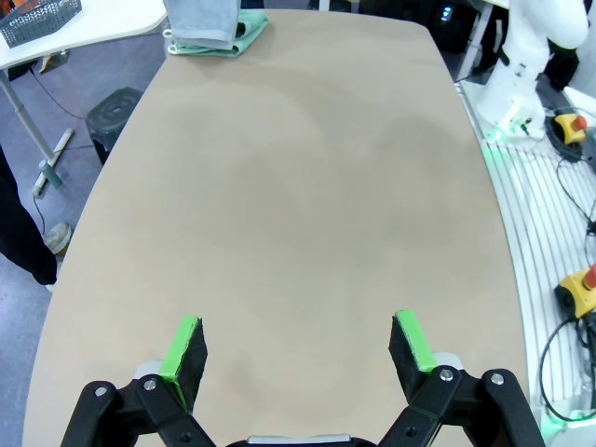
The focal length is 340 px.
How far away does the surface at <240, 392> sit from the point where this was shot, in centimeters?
Around 30.8 cm
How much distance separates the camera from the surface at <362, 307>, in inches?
Around 14.0 in
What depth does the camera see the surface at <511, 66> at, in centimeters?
Around 58.9 cm
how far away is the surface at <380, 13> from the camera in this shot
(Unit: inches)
Around 78.5 in
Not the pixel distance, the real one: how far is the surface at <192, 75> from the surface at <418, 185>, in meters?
Around 0.455 m
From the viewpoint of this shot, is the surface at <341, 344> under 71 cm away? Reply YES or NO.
YES
